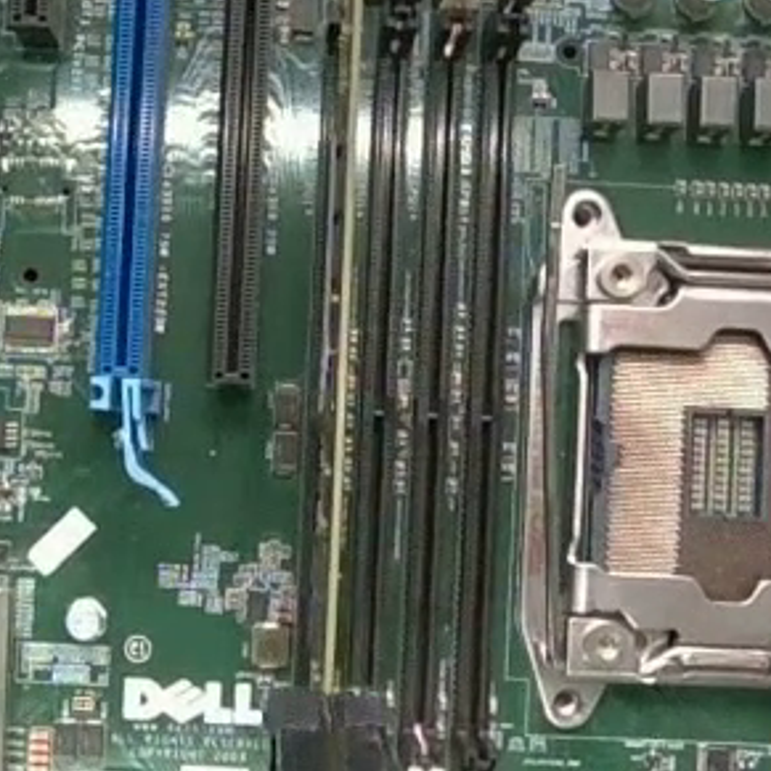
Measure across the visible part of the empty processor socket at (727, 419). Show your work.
Real size ≈ 8.3 cm
Edges: (718, 685), (734, 248)
Apparent size = √((734 − 718)² + (685 − 248)²) = 437 px
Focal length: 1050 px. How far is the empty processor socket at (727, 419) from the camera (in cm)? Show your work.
Distance = focal length × real size / apparent size = 1050 × 8.3 / 437 = 19.9 cm
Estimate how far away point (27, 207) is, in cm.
20.2
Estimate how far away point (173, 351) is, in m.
0.201
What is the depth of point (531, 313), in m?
0.200
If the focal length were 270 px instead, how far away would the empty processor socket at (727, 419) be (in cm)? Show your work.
Distance = focal length × real size / apparent size = 270 × 8.3 / 437 = 5.1 cm
